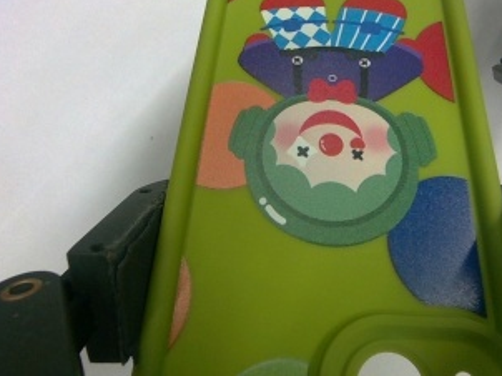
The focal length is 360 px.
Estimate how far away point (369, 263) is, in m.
0.069
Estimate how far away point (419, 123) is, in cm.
8.1
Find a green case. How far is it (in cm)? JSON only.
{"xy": [336, 255], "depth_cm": 7.0}
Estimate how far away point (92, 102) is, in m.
0.180
